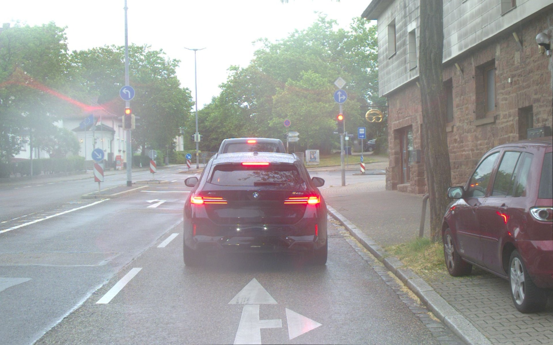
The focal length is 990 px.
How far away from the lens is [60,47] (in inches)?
2581

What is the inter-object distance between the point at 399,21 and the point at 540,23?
555 inches

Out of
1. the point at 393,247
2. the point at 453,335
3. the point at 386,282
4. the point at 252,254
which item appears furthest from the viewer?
the point at 393,247

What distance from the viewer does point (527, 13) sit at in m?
18.0

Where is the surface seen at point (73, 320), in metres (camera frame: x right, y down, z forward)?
(-1.82, 1.36, 8.92)

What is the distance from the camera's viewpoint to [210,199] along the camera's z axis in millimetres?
12230

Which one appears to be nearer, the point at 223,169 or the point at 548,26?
the point at 223,169

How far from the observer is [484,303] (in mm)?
9180

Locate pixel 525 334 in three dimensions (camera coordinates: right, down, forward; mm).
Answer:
(2037, 1340, 8028)

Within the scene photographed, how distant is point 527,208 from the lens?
826 cm

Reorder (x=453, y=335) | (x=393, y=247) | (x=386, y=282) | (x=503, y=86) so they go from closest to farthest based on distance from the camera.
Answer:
(x=453, y=335), (x=386, y=282), (x=393, y=247), (x=503, y=86)

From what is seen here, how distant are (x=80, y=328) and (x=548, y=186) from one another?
13.6ft

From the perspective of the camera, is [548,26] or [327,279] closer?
[327,279]

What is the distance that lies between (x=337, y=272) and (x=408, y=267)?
87 centimetres

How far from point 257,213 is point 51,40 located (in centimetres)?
5682

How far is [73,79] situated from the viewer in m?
65.3

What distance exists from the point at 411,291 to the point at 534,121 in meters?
9.25

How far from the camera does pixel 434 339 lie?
8.04m

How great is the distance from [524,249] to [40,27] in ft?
195

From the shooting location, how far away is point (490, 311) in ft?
27.9

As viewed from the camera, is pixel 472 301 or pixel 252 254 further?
pixel 252 254

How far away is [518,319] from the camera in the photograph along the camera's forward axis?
8326mm

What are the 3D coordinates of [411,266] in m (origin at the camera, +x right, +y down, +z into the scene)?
(1.68, 1.19, 12.07)
